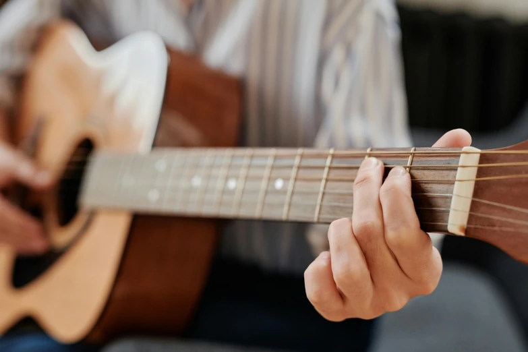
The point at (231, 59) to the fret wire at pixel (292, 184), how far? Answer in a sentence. The point at (231, 59) and the fret wire at pixel (292, 184) are 27.3 cm apart.
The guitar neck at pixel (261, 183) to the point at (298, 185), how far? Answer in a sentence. The guitar neck at pixel (261, 183) and the point at (298, 185) are 3.5 cm apart.
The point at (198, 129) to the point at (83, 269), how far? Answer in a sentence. The point at (198, 129) and the point at (83, 269) are 17.3 cm apart.
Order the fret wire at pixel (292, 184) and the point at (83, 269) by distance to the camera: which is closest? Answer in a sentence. In the comparison between the fret wire at pixel (292, 184) and the point at (83, 269), the closer to the camera is the fret wire at pixel (292, 184).
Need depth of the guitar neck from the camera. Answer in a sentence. Along the camera's viewing axis, the guitar neck is 45.3 cm out.
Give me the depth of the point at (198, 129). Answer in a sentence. The point at (198, 129) lies at roughly 60.8 cm from the camera.
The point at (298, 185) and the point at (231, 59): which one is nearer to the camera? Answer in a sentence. In the comparison between the point at (298, 185) and the point at (231, 59), the closer to the camera is the point at (298, 185).
